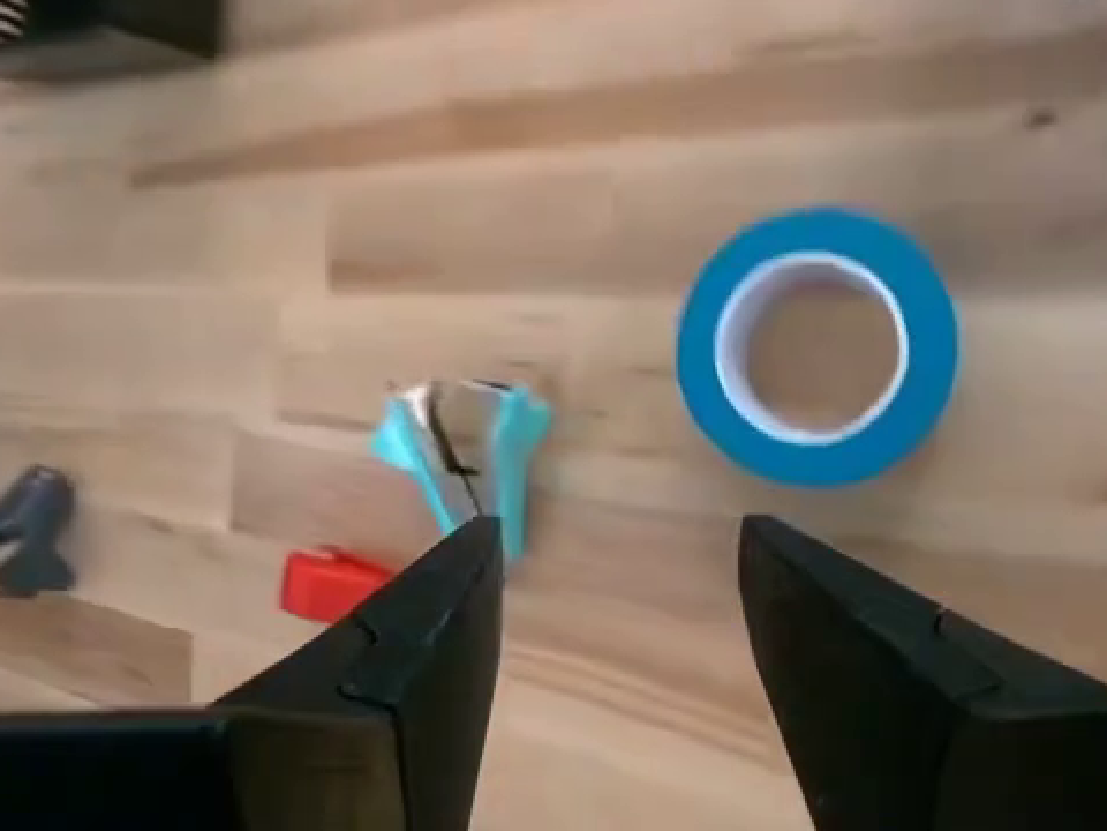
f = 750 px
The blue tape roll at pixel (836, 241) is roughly 5.9cm across.
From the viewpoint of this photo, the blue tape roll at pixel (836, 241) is 16.3cm away.
